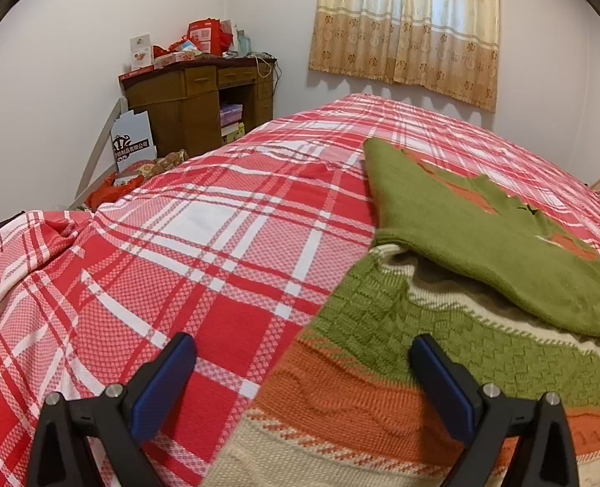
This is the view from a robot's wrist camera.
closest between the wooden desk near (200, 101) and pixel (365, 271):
pixel (365, 271)
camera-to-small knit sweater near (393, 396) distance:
8.2 cm
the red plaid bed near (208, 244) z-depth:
14.9 cm
